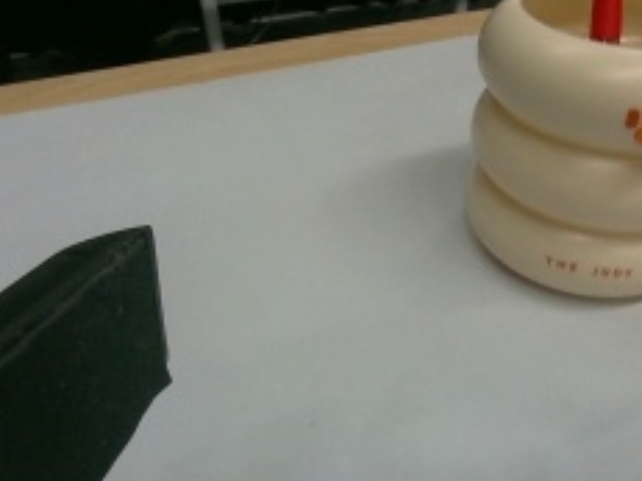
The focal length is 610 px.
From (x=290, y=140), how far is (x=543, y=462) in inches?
8.59

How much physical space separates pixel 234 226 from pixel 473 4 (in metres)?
2.253

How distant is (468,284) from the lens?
239mm

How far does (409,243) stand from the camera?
0.861 ft

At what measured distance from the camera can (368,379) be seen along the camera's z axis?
20.8cm

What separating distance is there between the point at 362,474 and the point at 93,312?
0.421 ft

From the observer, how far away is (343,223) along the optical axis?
0.907ft

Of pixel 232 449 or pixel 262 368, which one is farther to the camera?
pixel 262 368

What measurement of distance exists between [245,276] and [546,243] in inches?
4.75

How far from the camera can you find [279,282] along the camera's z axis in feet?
0.819

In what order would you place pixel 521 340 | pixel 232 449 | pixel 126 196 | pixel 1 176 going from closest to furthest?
pixel 232 449 < pixel 521 340 < pixel 126 196 < pixel 1 176

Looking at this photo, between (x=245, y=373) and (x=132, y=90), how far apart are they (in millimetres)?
293

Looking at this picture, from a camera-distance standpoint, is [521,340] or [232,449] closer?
[232,449]

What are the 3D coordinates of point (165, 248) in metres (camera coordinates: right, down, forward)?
(-0.066, 0.003, 0.272)

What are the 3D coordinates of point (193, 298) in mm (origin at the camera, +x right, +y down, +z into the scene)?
(-49, 23, 246)

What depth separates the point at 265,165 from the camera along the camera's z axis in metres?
0.318

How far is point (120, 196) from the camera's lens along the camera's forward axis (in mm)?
306

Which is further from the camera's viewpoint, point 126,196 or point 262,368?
point 126,196

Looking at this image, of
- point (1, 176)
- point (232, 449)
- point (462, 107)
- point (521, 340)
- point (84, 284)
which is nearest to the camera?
point (84, 284)

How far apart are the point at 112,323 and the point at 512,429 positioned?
0.483ft

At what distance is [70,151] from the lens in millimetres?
342

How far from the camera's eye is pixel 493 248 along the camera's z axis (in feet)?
0.778

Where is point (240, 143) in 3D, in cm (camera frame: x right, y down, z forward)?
(-4.3, -5.3, 33.8)
